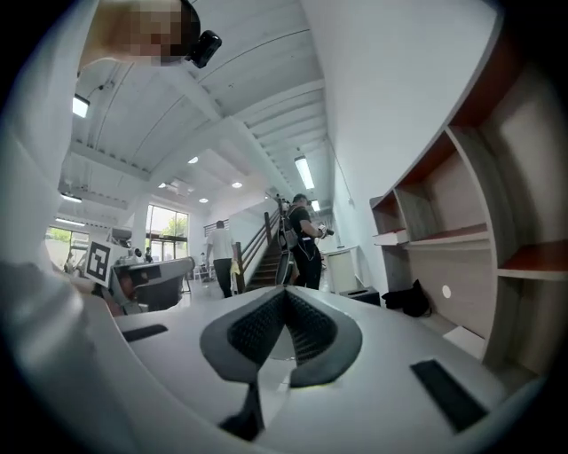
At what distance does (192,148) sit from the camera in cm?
156.4

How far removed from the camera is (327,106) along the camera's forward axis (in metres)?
1.411

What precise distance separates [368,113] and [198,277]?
7236mm

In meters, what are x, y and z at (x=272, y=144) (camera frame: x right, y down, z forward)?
(-0.256, -1.391, 2.148)

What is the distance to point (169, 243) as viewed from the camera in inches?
196.61

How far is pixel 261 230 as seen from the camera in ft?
15.465

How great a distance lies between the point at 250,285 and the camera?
10.888 feet

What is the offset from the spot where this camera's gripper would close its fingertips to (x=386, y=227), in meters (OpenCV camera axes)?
(0.576, -0.028, 0.555)

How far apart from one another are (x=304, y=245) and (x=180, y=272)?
1.563 metres

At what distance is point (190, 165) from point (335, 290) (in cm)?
404.6

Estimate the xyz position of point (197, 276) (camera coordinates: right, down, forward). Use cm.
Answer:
(-409.5, 244.6, 526.5)

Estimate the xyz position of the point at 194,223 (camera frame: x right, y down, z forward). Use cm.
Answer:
(-424.9, 3.6, 550.3)

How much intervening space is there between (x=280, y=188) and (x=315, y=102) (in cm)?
221.2

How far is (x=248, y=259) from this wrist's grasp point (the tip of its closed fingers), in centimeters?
409.5

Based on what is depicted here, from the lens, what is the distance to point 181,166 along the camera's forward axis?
1822 millimetres

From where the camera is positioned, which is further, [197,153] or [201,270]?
[201,270]

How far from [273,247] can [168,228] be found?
16.245 feet

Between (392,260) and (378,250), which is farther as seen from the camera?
(378,250)

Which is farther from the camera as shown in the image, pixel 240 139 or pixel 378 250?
pixel 240 139

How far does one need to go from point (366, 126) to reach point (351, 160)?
0.587m

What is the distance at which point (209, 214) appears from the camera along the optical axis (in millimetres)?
5338

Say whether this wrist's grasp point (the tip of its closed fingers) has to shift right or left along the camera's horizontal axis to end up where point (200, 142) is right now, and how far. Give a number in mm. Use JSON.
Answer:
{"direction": "left", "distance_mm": 1196}

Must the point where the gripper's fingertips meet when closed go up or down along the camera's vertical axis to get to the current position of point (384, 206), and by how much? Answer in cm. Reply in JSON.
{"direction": "up", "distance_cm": 15.1}

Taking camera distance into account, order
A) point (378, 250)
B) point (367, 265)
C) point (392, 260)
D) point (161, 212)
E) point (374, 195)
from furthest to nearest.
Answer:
point (161, 212), point (367, 265), point (378, 250), point (374, 195), point (392, 260)

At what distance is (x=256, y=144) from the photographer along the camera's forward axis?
1985 mm

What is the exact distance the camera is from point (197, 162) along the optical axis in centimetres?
277.9

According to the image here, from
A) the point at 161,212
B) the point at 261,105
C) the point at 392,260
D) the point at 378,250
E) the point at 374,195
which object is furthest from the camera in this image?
the point at 161,212
